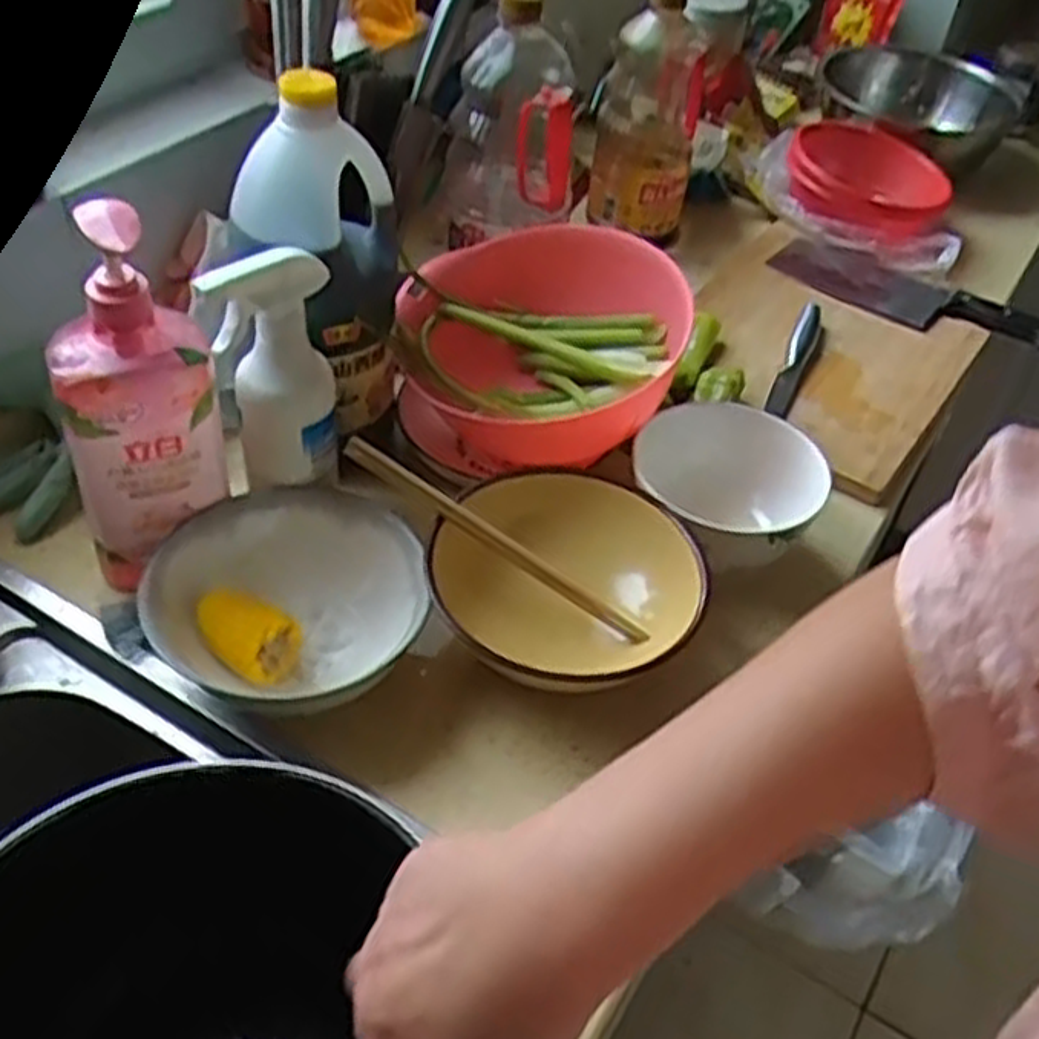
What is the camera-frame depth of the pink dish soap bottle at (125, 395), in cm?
65.9
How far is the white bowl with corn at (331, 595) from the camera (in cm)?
68.4
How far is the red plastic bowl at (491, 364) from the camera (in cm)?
83.9
